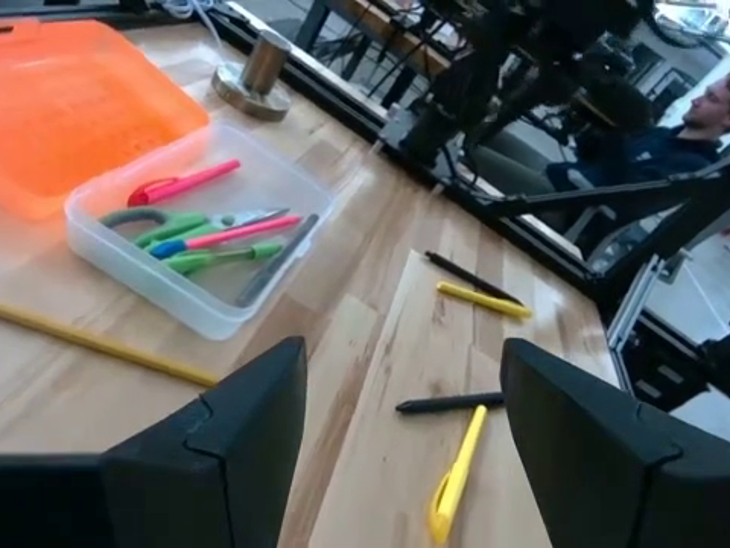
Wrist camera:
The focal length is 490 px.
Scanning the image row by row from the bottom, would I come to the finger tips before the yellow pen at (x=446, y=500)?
no
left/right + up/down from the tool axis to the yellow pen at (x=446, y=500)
right: 4.2 cm, down: 19.3 cm
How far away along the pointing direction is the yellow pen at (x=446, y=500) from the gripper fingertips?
15.9 cm
